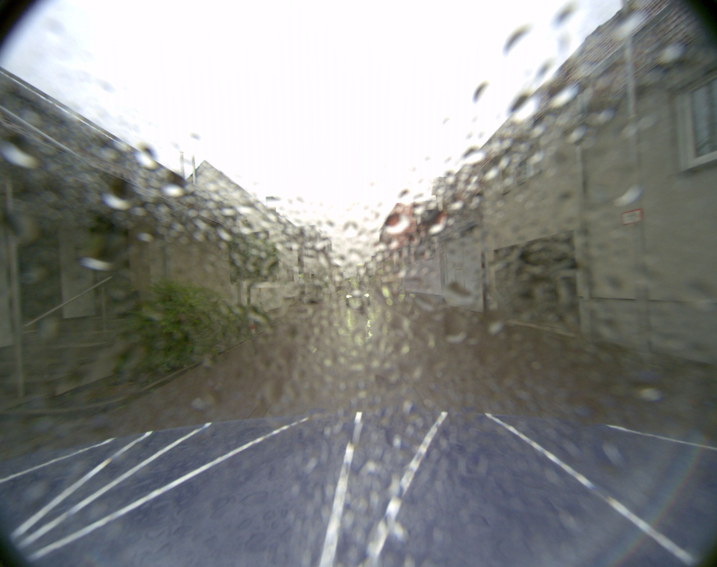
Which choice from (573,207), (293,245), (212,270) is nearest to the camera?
(573,207)

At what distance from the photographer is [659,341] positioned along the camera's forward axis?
397 cm

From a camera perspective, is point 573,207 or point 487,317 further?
point 487,317

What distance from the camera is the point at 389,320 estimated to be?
429 inches

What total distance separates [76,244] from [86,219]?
0.64m

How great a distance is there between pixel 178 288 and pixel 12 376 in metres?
2.52

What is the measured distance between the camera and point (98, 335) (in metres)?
4.79

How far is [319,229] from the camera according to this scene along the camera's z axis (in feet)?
120

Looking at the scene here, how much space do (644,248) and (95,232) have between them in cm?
1040

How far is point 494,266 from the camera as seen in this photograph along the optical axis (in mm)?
8416

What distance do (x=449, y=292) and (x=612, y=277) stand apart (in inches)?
342

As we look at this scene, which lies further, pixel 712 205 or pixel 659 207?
pixel 659 207

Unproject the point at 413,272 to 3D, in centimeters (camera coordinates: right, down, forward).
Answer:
(406, -102, 1921)

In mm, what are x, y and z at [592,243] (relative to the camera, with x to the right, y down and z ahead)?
(4579, -841, 4953)

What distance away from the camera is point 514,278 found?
843 cm

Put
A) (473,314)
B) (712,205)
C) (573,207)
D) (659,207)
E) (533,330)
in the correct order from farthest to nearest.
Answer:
(473,314) > (533,330) > (573,207) > (659,207) > (712,205)

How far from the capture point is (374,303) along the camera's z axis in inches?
770

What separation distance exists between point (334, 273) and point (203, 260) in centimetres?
4091

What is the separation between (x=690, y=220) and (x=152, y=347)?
346 inches

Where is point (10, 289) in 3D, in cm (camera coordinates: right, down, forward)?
(-487, 4, 350)

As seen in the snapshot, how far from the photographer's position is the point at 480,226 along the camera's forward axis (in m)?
9.13

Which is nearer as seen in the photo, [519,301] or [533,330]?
[533,330]

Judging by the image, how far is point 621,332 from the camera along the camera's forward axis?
4.53 m
